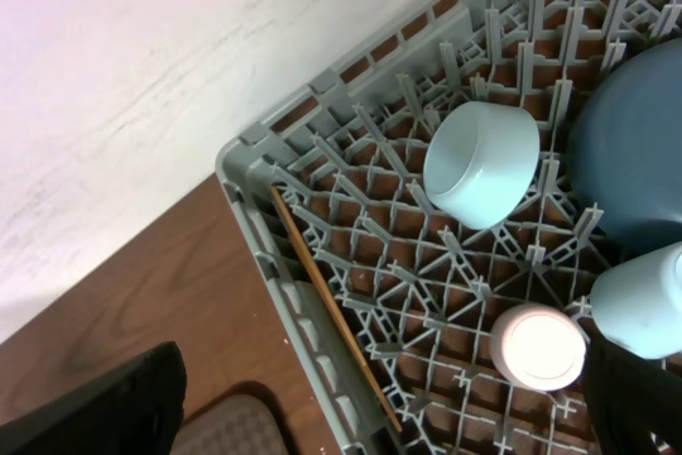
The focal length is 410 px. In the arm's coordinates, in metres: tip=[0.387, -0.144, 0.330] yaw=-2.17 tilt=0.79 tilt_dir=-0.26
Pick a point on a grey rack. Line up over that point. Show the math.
Grey rack: at (524, 52)
Going straight down, the gripper lands at: (484, 362)
Offset right in the image ≈ 0.061 m
Offset up in the image ≈ 0.276 m
Image right, in the arm's axes = (cos(yaw), sin(yaw)) = (cos(-2.17), sin(-2.17)) = (-0.564, -0.826)
Image up, in the arm's axes = (-sin(yaw), cos(yaw)) = (0.826, -0.564)
Move = offset right × image right + offset up × image up = 0.061 × (-0.564, -0.826) + 0.276 × (0.826, -0.564) = (0.194, -0.206) m
Target = tip + move = (0.387, -0.144) + (0.194, -0.206) = (0.581, -0.350) m
Length of the move = √(0.194² + (-0.206)²) = 0.283 m
Lined up before the move (within 0.02 m)? 0.283 ≥ 0.02, so no
